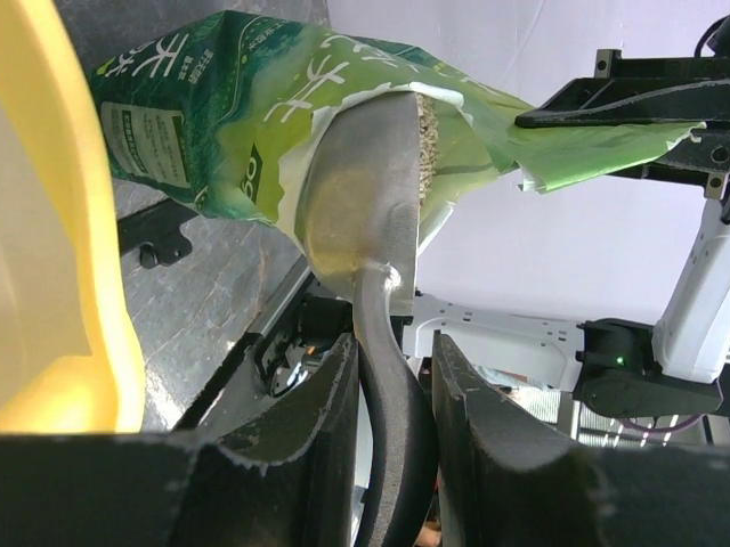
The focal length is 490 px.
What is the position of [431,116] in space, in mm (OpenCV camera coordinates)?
(25, -59, 184)

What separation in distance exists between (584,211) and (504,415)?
2.425 ft

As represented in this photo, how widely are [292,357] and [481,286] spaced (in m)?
0.42

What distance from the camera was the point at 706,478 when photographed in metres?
0.03

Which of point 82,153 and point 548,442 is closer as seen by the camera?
point 548,442

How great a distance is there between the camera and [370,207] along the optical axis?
16.3cm

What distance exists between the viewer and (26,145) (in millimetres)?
216

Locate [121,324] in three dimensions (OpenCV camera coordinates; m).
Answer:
(-0.114, 0.024, 0.241)

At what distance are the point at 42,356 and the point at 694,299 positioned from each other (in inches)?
19.24

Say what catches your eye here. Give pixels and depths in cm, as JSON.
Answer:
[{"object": "handle", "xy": [397, 421], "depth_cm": 11.5}]

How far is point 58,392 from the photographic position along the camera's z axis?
24.2cm

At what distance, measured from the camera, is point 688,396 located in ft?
1.47

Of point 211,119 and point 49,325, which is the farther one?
point 49,325

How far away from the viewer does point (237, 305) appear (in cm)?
52.0

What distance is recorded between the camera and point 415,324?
55.9cm

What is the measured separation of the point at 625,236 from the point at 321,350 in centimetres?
50.0

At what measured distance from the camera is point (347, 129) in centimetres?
17.5

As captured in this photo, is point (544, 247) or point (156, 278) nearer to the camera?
point (156, 278)
